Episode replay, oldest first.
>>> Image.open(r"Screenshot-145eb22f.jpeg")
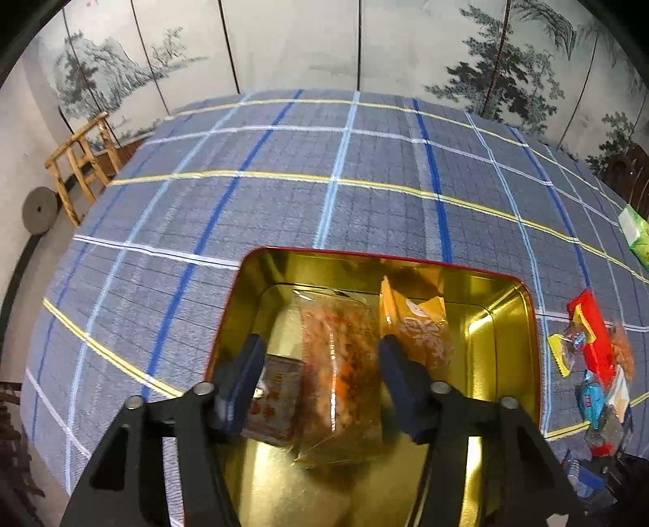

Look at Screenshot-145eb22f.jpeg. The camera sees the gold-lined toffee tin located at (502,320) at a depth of 13.6 cm.
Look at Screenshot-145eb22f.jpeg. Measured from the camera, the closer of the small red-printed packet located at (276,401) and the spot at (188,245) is the small red-printed packet located at (276,401).
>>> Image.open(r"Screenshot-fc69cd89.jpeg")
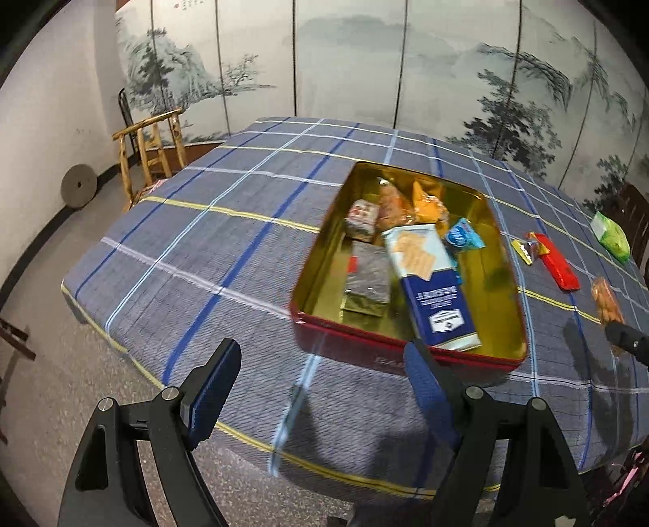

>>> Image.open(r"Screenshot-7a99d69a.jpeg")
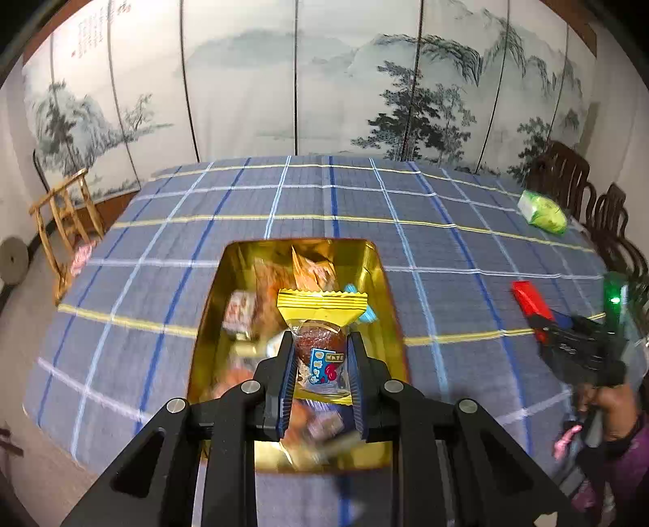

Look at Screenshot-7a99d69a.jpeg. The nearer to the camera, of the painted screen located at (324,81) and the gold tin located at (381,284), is the gold tin.
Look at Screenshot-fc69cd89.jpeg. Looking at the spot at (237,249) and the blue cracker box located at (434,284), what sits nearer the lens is the blue cracker box located at (434,284).
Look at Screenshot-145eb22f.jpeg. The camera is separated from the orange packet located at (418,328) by 12.1 cm.
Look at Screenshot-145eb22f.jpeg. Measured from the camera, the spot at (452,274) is 12.9 cm away.
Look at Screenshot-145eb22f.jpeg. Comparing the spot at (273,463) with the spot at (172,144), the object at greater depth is the spot at (172,144).
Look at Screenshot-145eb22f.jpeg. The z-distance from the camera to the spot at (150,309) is 17.1 cm.
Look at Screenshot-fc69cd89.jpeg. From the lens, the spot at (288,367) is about 17.5 cm away.
